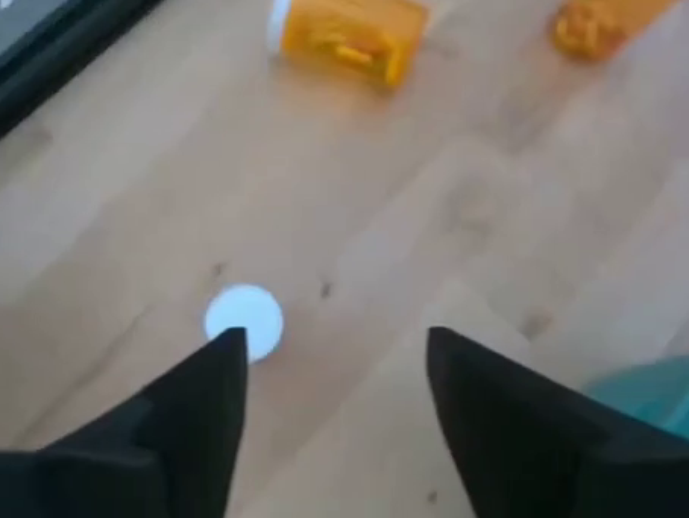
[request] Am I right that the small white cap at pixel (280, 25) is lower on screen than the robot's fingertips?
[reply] no
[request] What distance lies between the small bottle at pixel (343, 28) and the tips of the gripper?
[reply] 16.4 centimetres
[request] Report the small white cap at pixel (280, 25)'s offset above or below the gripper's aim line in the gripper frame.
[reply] 8.2 centimetres up
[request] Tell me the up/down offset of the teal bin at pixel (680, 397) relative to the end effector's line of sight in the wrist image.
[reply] 3.2 centimetres down
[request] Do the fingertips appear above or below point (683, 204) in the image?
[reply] below
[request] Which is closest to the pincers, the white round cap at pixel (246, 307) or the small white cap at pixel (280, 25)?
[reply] the white round cap
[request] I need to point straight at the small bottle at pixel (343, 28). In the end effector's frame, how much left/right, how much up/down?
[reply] 1.1 centimetres right, 8.0 centimetres up
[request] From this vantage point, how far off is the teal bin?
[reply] 14.7 centimetres
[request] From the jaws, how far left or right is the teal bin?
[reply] 10.6 centimetres right
